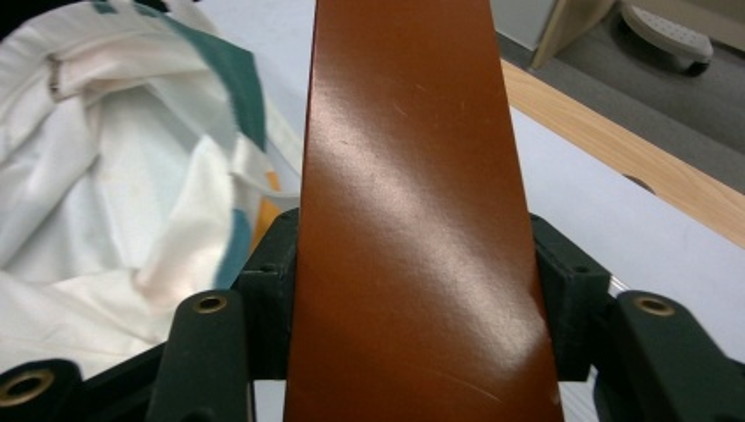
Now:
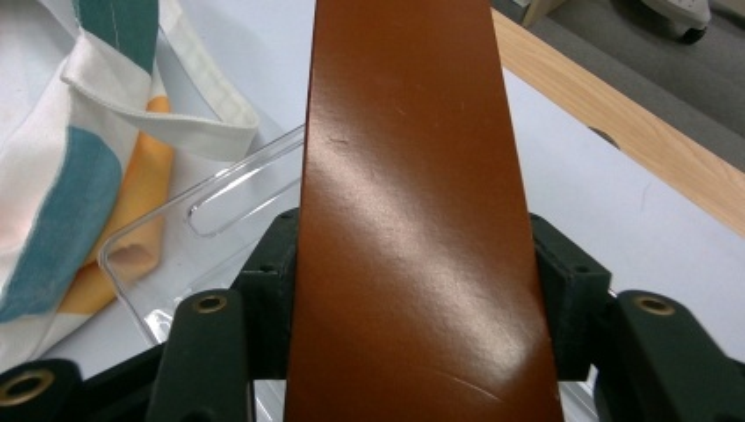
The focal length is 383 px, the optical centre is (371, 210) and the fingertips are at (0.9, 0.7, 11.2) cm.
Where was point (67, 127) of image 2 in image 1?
[232, 210]
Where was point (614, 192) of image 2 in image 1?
[656, 234]
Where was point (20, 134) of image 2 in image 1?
[177, 211]
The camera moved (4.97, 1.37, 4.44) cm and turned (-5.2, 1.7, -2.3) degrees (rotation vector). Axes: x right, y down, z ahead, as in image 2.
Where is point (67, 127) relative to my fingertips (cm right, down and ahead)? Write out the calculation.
Match in image 1: (232, 210)
Lens distortion: small
Corrected for the turn = (232, 210) rotated by (5.2, -1.7, 2.3) degrees = (219, 169)
Shift in x = 219 - 67 = 152 px
Pixels from centre = 219 - 371 = -152 px
Depth = (focal length × move right - pixels from centre × move ahead) / shift = (383 × 4.97 - (-152) × 4.44) / 152 = (1903.51 - (-674.88)) / 152 = 2578.39 / 152 = 17.0 cm
Right of the camera = (x - centre x) × depth / focal length = (67 - 371) × 17.0 / 383 = -13.5 cm
Down from the camera = (y - centre y) × depth / focal length = (127 - 210) × 17.0 / 383 = -3.7 cm
From the fingertips = (right, down, depth) - fingertips = (-13.5, -3.7, 17.0) - (0.9, 0.7, 11.2) = (-14.4, -4.4, 5.8) cm
Between the fingers? no
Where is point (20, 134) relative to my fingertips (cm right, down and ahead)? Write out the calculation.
Match in image 1: (177, 211)
Lens distortion: small
Corrected for the turn = (177, 211) rotated by (5.2, -1.7, 2.3) degrees = (162, 168)
Shift in x = 162 - 20 = 142 px
Pixels from centre = 162 - 371 = -209 px
Depth = (focal length × move right - pixels from centre × move ahead) / shift = (383 × 4.97 - (-209) × 4.44) / 142 = (1903.51 - (-927.96)) / 142 = 2831.47 / 142 = 19.9 cm
Right of the camera ≈ -18.4 cm
Down from the camera ≈ -4.0 cm
From the fingertips = (right, down, depth) - fingertips = (-18.4, -4.0, 19.9) - (0.9, 0.7, 11.2) = (-19.3, -4.7, 8.7) cm
Between the fingers? no
